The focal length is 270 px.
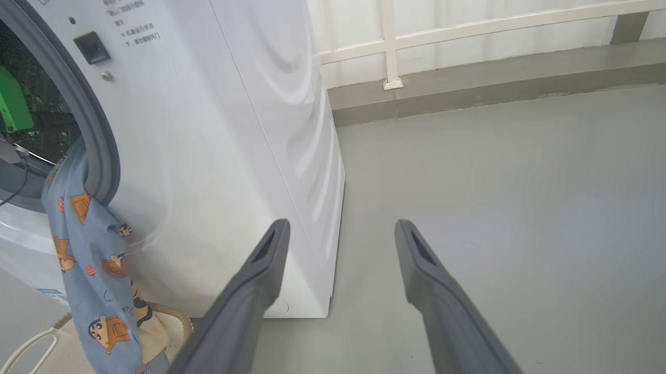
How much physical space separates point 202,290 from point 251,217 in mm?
209

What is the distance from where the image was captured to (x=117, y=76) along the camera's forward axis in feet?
0.702

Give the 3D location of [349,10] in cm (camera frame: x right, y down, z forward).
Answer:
(5.4, -56.4, 82.8)

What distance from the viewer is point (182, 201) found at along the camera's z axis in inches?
10.92

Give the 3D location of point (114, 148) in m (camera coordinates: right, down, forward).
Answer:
(-0.225, -0.040, 0.268)

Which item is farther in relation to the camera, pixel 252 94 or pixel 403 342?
pixel 403 342

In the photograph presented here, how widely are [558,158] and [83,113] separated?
2.808 feet

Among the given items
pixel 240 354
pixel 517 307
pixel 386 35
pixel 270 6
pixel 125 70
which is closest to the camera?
pixel 240 354

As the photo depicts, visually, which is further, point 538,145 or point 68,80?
point 538,145

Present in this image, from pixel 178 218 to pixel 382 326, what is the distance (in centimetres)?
34.1

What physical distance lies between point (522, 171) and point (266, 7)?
2.064ft

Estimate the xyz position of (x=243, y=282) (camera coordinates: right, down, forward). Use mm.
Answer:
(-25, 26, 73)

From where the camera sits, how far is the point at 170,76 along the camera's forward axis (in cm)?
19.2

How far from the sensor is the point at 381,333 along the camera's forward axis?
41.7 centimetres

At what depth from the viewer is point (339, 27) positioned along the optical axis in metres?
0.862

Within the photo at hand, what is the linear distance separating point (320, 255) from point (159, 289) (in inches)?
10.39

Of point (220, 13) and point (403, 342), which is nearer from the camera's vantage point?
point (220, 13)

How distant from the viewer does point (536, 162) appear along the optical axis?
62.3 centimetres

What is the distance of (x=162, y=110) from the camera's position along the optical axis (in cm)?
21.1

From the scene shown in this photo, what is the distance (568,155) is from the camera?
24.17 inches

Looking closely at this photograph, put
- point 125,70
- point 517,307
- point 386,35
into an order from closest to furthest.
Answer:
point 125,70 < point 517,307 < point 386,35

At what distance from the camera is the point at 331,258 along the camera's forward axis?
49.3 centimetres

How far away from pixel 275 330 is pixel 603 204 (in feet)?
2.162
